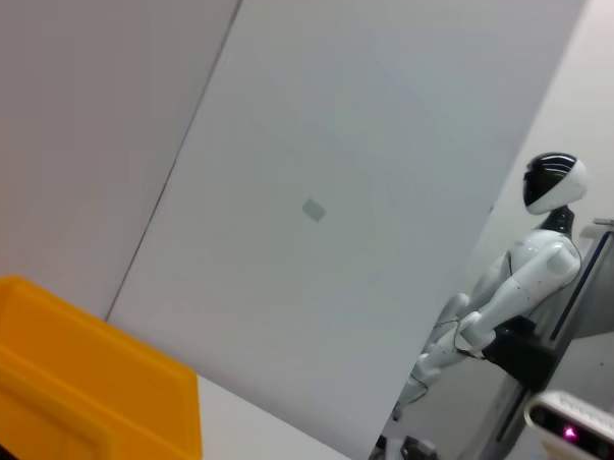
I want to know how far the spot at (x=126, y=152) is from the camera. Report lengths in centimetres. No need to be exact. 70 cm
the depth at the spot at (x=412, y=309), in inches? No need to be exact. 32 in
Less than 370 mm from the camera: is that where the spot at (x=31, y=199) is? No
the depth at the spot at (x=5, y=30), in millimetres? 455 mm
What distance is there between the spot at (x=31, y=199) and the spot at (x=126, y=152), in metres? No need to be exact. 0.15 m
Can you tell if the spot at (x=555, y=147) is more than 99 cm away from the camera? Yes
